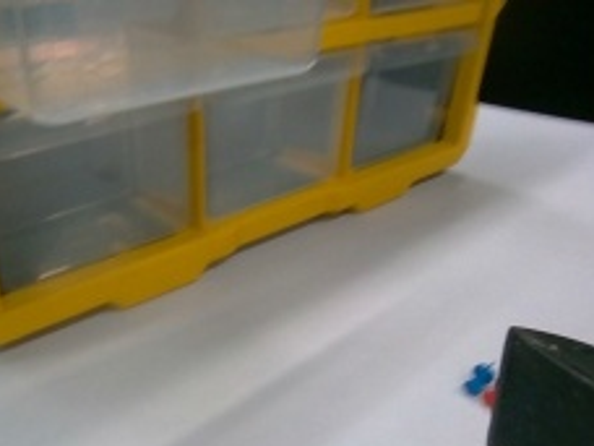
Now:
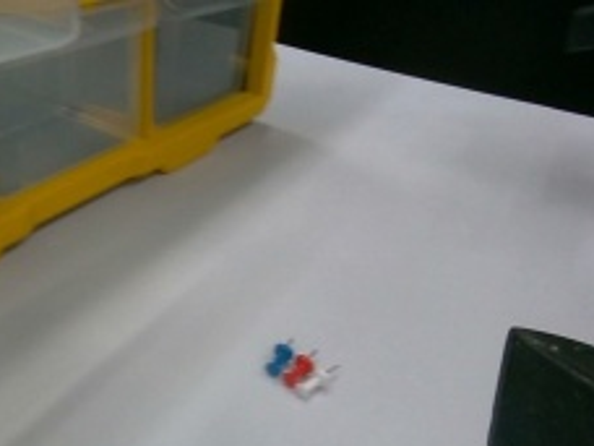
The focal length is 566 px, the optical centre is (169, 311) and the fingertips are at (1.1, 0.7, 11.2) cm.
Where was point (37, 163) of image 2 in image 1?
[242, 193]
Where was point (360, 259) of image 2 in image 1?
[568, 299]
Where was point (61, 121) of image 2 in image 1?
[261, 163]
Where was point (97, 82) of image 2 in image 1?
[299, 127]
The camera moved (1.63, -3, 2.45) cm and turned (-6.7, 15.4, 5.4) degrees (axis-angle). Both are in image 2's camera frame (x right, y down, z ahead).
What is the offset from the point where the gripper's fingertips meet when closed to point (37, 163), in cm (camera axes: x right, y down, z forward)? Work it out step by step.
Same point in image 1: (242, 193)
Lens distortion: small
Without the rotation = (242, 193) rotated by (6.7, -15.4, -5.4) degrees = (74, 122)
Parallax in y = 122 - 163 = -41 px
Pixels from centre = 122 - 311 = -189 px
Depth = (focal length × move down - pixels from centre × move ahead) / parallax = (566 × (-3) - (-189) × 2.45) / (-41) = (-1698 - (-463.05)) / (-41) = -1234.95 / (-41) = 30.1 cm
Right of the camera = (x - centre x) × depth / focal length = (37 - 169) × 30.1 / 566 = -7.0 cm
Down from the camera = (y - centre y) × depth / focal length = (163 - 311) × 30.1 / 566 = -7.9 cm
Offset = (right, down, depth) - fingertips = (-7.0, -7.9, 30.1) - (1.1, 0.7, 11.2) = (-8.1, -8.6, 18.9) cm
Between the fingers? no
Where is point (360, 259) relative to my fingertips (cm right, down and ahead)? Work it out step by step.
Same point in image 1: (568, 299)
Lens distortion: small
Without the rotation = (568, 299) rotated by (6.7, -15.4, -5.4) degrees = (371, 212)
Parallax in y = 212 - 259 = -47 px
Pixels from centre = 212 - 311 = -99 px
Depth = (focal length × move down - pixels from centre × move ahead) / parallax = (566 × (-3) - (-99) × 2.45) / (-47) = (-1698 - (-242.55)) / (-47) = -1455.45 / (-47) = 31.0 cm
Right of the camera = (x - centre x) × depth / focal length = (360 - 169) × 31.0 / 566 = 10.5 cm
Down from the camera = (y - centre y) × depth / focal length = (259 - 311) × 31.0 / 566 = -2.8 cm
Offset = (right, down, depth) - fingertips = (10.5, -2.8, 31.0) - (1.1, 0.7, 11.2) = (9.4, -3.5, 19.8) cm
Between the fingers? no
